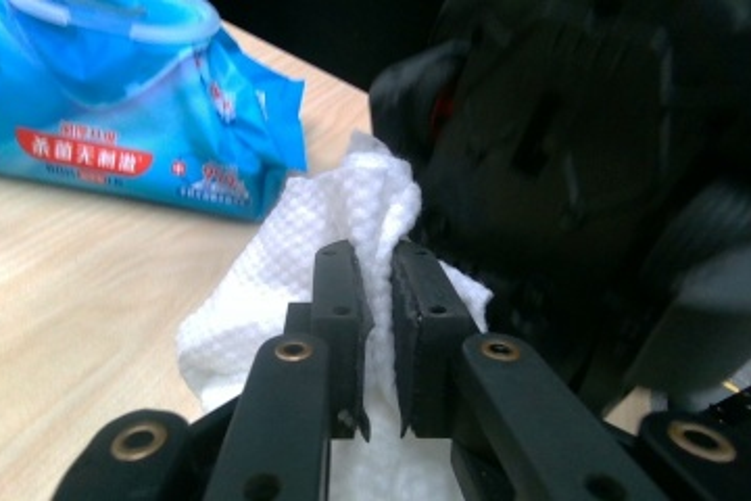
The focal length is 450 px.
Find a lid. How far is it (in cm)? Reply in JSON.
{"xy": [157, 21], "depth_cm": 23.4}
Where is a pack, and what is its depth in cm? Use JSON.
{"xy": [105, 97], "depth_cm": 21.6}
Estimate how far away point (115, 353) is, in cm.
18.5
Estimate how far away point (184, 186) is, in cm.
23.7
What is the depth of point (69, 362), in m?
0.178
